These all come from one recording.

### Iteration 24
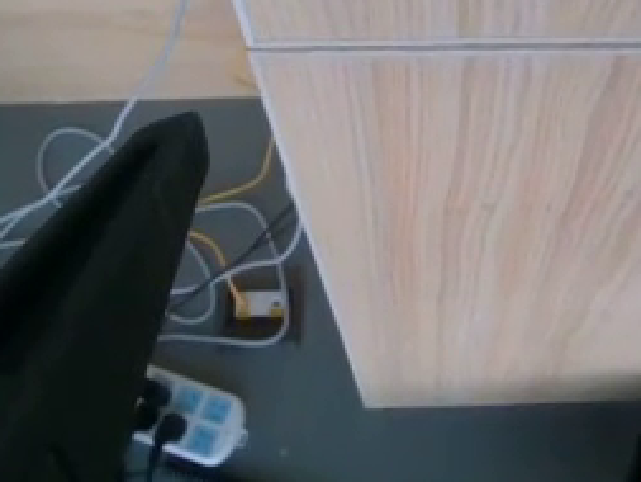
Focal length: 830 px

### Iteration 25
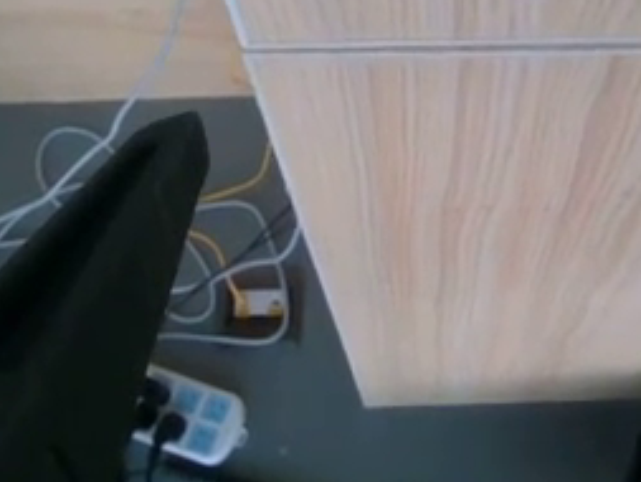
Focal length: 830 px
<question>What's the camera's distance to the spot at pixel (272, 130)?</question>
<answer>Maybe 42.1 cm.</answer>
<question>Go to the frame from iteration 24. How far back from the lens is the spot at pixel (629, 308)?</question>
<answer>Somewhere near 67.5 cm.</answer>
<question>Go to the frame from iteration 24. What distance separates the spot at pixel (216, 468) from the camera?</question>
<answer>105.4 cm from the camera.</answer>
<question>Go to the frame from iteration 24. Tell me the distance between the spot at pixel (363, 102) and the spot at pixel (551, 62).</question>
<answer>Roughly 9.0 cm.</answer>
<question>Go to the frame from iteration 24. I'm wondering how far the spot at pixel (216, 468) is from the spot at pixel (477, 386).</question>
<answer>It comes to 33.5 cm.</answer>
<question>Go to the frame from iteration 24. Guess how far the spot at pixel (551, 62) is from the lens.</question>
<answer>Maybe 35.6 cm.</answer>
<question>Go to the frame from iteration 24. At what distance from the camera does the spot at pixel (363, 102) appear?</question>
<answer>It's about 39.4 cm away.</answer>
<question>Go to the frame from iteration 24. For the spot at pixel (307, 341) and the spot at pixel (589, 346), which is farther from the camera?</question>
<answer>That's the spot at pixel (307, 341).</answer>
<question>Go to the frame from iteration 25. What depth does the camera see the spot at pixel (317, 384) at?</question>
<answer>About 107.1 cm.</answer>
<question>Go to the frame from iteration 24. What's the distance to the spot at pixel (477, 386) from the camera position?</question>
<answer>It's about 91.2 cm away.</answer>
